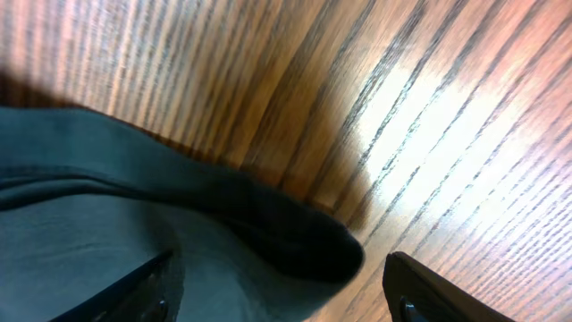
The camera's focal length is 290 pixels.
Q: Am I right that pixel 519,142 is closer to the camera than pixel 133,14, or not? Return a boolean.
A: False
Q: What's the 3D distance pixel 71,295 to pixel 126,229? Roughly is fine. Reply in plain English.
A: 0.04 m
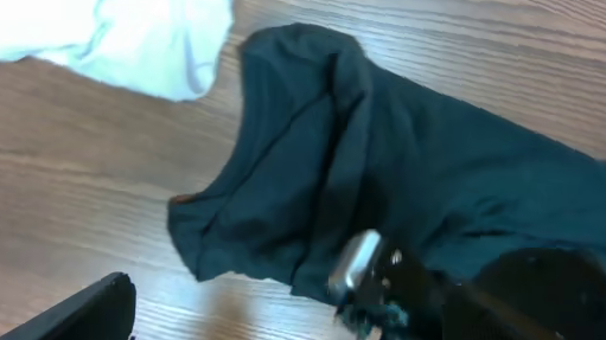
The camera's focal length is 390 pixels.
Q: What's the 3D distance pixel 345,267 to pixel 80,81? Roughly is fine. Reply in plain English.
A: 0.29 m
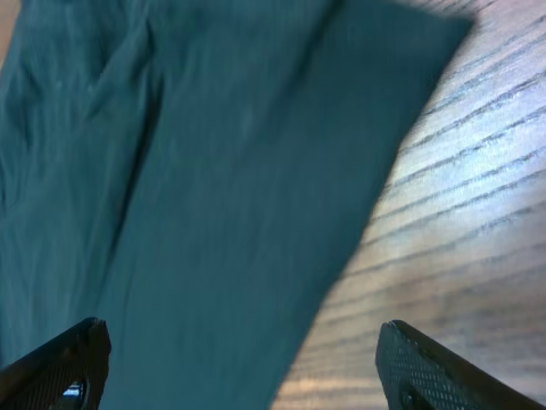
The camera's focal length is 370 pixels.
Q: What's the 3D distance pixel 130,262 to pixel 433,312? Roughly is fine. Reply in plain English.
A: 0.21 m
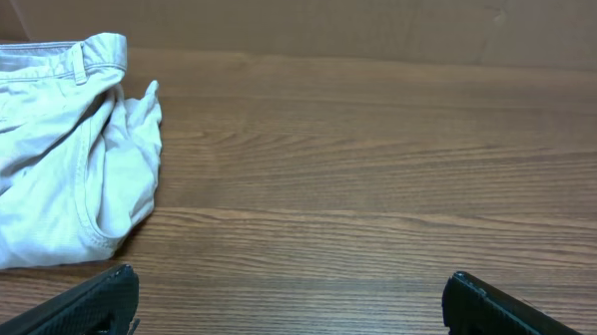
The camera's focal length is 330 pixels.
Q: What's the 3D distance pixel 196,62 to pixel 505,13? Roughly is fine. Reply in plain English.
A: 0.54 m
